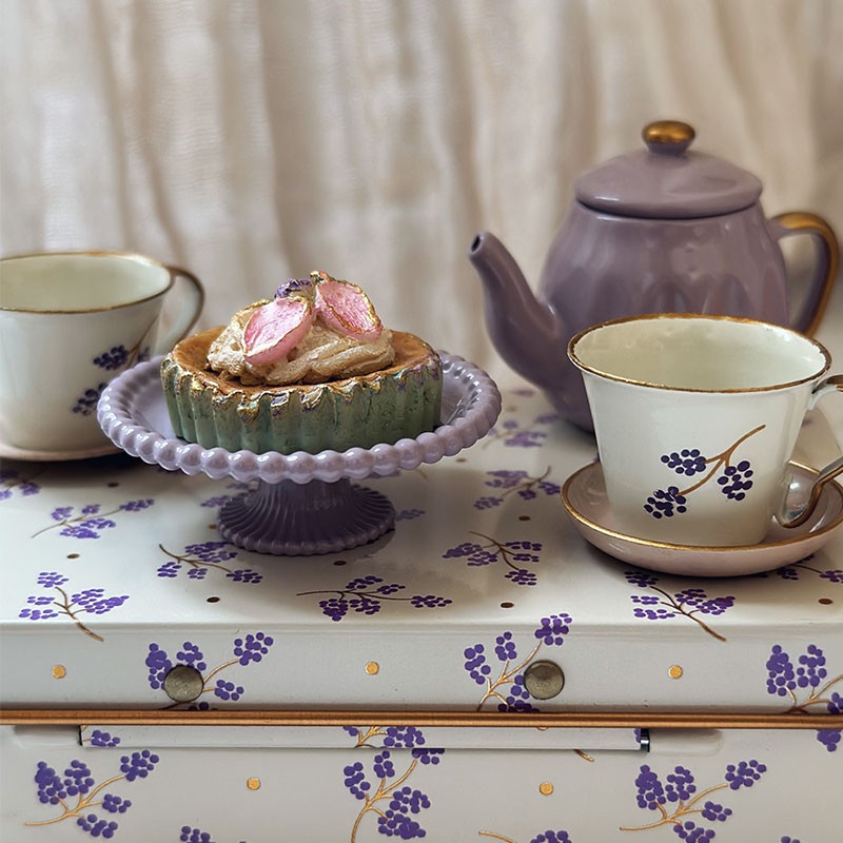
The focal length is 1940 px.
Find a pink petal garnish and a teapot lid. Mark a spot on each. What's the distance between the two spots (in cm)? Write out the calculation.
Pink petal garnish: at (276, 329), depth ~ 49.0 cm
Teapot lid: at (667, 179), depth ~ 54.5 cm
Gap across the image ~ 11.5 cm
Depth gap = 54.5 - 49.0 = 5.5 cm
Total distance = sqrt(gap across the image**2 + depth gap**2) = sqrt(11.5**2 + 5.5**2) = 12.7 cm
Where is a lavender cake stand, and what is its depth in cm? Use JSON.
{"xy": [299, 476], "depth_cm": 47.0}
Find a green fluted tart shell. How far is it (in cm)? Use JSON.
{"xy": [302, 404], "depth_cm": 47.5}
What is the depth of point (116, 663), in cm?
47.7
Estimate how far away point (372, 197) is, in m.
0.679
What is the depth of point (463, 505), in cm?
53.8
